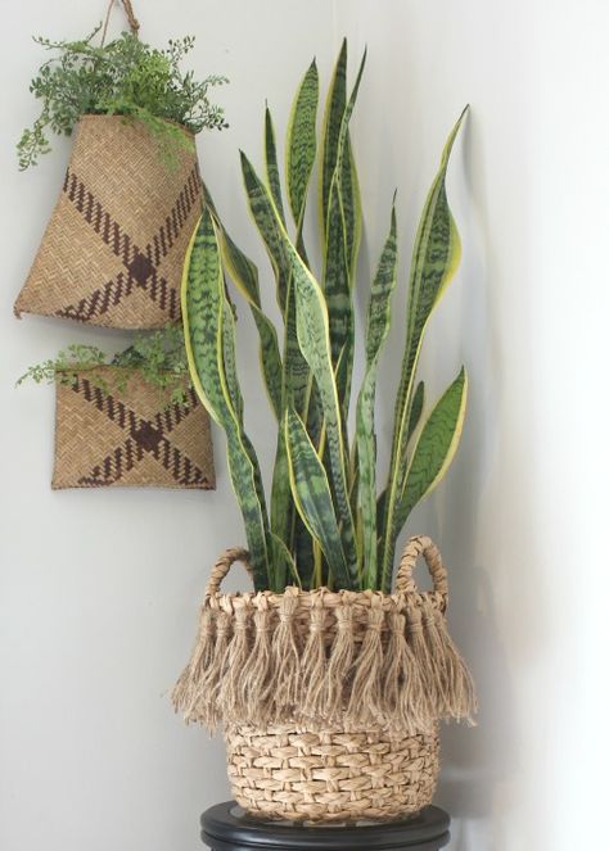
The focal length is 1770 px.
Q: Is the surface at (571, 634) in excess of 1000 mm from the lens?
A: Yes.
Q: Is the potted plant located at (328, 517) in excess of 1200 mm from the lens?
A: Yes.
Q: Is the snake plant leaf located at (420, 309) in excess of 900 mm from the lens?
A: Yes.
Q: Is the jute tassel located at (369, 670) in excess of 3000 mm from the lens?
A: No.
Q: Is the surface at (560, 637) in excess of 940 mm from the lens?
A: Yes.
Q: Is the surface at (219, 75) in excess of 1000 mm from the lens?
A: Yes.
